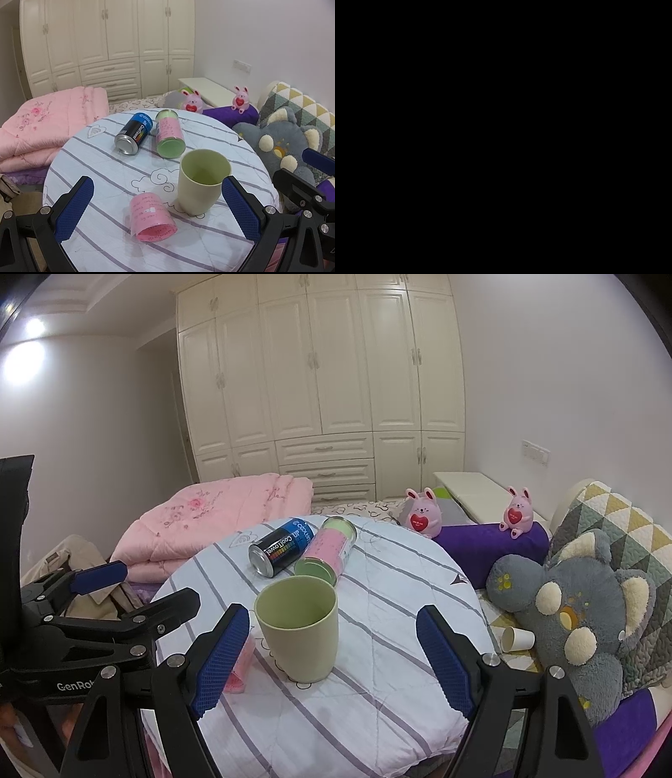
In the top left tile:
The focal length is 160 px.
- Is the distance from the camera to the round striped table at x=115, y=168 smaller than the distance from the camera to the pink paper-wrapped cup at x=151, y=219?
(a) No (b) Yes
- a
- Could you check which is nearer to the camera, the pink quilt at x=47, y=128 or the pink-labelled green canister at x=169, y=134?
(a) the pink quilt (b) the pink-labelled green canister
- b
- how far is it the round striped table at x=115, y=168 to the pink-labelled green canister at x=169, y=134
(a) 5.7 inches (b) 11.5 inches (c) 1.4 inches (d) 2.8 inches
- a
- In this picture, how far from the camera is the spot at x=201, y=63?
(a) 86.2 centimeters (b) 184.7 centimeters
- b
